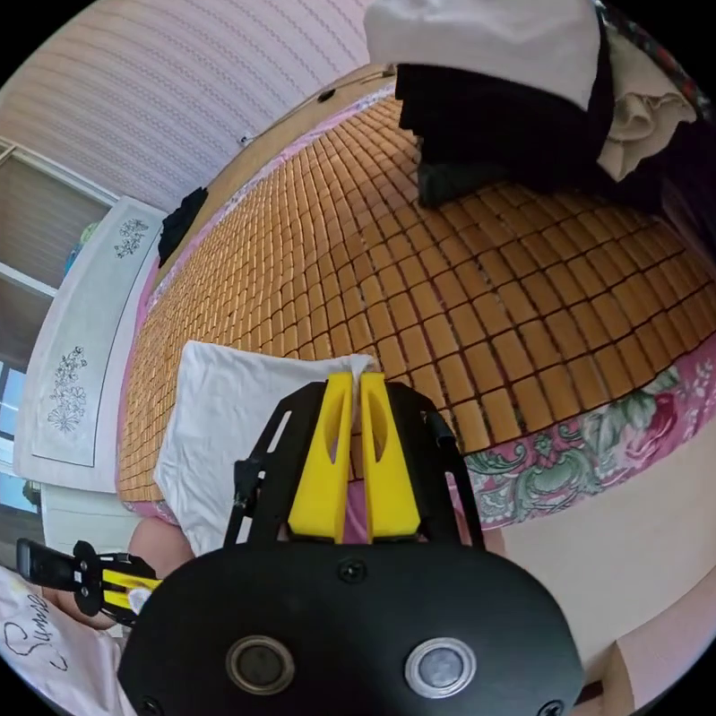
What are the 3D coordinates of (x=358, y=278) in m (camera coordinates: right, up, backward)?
(0.000, 0.093, -0.286)

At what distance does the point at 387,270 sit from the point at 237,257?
420mm

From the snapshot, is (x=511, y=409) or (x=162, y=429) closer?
(x=511, y=409)

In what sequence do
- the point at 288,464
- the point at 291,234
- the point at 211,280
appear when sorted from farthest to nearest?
the point at 211,280 → the point at 291,234 → the point at 288,464

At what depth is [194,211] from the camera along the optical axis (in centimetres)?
110.4

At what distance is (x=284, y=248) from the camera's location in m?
0.41

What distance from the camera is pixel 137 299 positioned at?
1092 mm

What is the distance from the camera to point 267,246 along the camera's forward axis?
0.45 metres

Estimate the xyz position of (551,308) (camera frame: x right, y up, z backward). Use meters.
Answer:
(0.160, 0.043, -0.171)

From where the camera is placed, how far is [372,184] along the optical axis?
1.120ft

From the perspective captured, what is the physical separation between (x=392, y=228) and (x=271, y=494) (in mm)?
304

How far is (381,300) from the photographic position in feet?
0.85

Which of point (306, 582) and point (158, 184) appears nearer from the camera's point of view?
point (306, 582)

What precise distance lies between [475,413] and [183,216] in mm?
1722

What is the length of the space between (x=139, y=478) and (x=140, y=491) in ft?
0.13

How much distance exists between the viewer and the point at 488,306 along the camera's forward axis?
200 millimetres

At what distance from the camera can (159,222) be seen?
1346 millimetres
